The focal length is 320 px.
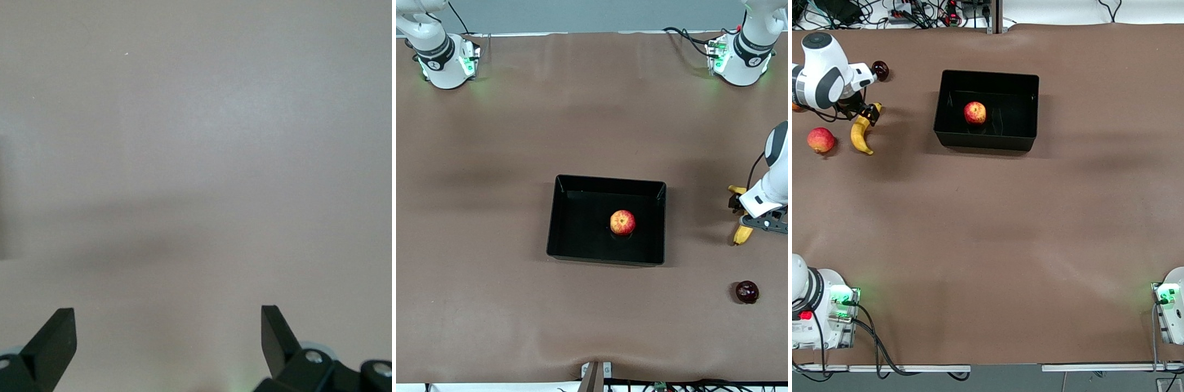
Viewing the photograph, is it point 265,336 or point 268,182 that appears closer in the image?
point 265,336

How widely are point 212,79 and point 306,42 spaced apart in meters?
0.183

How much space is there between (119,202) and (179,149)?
0.159 metres

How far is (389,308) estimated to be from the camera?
65.5 centimetres

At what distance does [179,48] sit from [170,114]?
0.399ft

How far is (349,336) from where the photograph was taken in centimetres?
66.6

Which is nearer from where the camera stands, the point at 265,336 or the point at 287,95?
the point at 265,336

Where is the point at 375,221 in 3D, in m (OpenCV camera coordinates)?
(0.354, 0.049, 0.627)

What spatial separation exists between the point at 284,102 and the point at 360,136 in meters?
0.159

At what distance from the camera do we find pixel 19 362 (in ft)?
0.346

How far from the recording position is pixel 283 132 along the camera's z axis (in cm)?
60.2

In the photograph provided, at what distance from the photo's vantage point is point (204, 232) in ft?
2.080

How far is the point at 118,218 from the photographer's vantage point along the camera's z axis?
2.070 feet

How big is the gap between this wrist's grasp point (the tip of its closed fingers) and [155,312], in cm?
53.7

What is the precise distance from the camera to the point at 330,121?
598 mm

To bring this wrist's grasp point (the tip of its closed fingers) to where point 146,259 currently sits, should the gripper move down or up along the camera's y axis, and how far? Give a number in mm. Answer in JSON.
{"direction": "down", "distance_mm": 69}

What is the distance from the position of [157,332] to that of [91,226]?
0.871ft

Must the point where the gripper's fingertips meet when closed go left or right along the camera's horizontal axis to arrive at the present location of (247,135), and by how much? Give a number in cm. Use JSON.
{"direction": "right", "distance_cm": 11.1}

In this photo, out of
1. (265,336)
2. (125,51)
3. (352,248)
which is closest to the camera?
(265,336)

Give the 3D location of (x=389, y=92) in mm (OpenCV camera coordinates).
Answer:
(358, -192, 588)

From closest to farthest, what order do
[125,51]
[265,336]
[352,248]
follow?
[265,336]
[125,51]
[352,248]

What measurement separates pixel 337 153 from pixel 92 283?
1.824 ft

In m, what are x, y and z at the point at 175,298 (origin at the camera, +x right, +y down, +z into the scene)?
(-0.042, 0.214, 0.657)

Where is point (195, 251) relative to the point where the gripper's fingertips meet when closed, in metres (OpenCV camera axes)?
(0.013, 0.053, 0.477)

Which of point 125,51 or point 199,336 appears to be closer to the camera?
point 125,51

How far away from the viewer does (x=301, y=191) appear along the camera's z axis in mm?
619

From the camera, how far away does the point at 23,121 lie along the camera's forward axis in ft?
1.974
